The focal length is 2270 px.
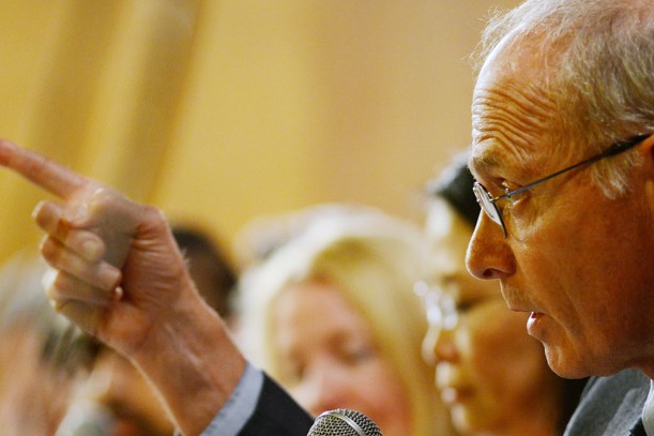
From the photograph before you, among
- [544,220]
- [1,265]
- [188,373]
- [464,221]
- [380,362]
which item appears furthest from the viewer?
[1,265]

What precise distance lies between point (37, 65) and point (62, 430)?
14.0 ft

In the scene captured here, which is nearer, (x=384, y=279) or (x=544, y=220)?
(x=544, y=220)

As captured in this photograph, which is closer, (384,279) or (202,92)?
(384,279)

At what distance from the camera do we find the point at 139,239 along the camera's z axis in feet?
8.76

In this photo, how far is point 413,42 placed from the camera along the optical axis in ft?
30.3

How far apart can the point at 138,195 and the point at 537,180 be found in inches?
28.6

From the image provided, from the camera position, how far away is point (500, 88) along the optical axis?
2.34m

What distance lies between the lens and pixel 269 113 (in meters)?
9.74

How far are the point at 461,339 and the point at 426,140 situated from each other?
5344 millimetres

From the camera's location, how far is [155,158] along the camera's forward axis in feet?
9.37

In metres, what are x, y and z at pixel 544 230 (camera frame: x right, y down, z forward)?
(0.22, 0.01, 2.25)

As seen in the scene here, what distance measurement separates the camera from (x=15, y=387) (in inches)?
223

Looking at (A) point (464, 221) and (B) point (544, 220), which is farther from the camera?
(A) point (464, 221)

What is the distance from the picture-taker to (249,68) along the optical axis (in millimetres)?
9760

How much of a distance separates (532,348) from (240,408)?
1.28 metres

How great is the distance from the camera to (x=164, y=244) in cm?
268

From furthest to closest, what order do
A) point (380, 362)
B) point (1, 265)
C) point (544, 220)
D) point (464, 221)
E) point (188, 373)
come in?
point (1, 265), point (380, 362), point (464, 221), point (188, 373), point (544, 220)

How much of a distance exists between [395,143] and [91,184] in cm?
673

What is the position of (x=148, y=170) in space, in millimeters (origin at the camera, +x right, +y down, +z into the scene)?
(-223, -59, 2823)

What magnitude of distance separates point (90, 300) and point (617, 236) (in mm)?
751

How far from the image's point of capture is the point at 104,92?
961 centimetres

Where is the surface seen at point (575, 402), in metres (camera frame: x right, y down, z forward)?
(0.39, 0.29, 3.60)
